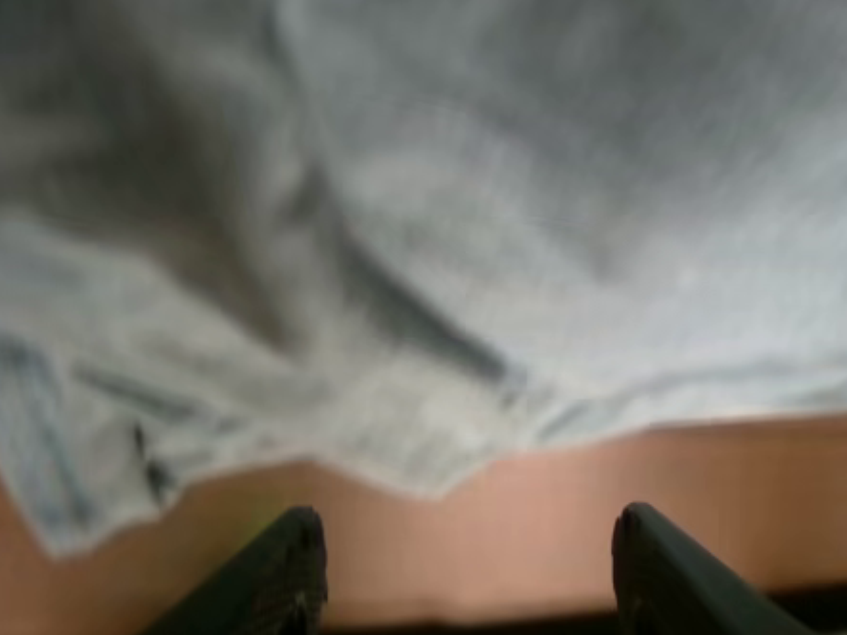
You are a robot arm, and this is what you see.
Robot, how far forward along the gripper's pointing direction is the garment @ (403, 225) from your fingertips? Report lengths in cm. Leave out the unit.
5.7
How far across, left or right, is the garment @ (403, 225) from the jaws? Report lengths in cm.
left by 1.3
